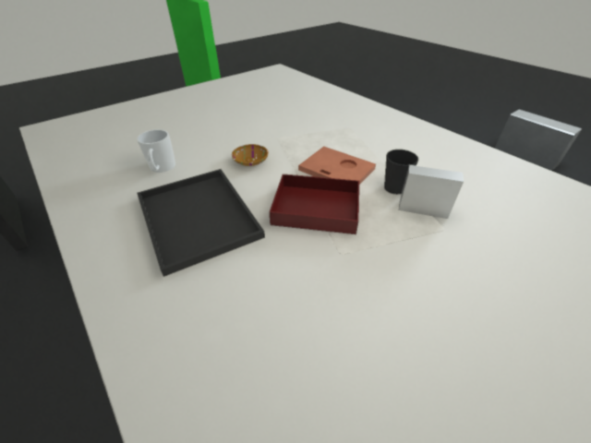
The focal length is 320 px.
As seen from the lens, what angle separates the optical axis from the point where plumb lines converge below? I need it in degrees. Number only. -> 48
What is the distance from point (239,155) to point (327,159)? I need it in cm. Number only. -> 26.9
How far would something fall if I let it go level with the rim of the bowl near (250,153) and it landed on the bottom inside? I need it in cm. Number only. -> 2.7
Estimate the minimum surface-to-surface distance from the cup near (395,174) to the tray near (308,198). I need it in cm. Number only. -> 7.2
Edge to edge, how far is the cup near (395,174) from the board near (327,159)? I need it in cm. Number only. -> 5.3
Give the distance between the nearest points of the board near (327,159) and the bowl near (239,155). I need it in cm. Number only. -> 9.9
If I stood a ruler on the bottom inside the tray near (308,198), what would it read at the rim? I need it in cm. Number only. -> 3.8
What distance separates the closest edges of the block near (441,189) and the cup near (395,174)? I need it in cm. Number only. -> 1.7
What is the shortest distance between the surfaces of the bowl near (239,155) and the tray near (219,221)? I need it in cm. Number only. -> 5.0
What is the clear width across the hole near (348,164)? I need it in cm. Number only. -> 4.9
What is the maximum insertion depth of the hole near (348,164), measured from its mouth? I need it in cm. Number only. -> 1.0
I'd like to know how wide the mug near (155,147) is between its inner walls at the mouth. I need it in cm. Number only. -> 7.7
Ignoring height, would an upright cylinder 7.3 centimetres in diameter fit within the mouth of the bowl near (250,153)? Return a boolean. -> True
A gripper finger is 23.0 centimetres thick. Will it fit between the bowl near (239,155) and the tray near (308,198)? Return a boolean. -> False
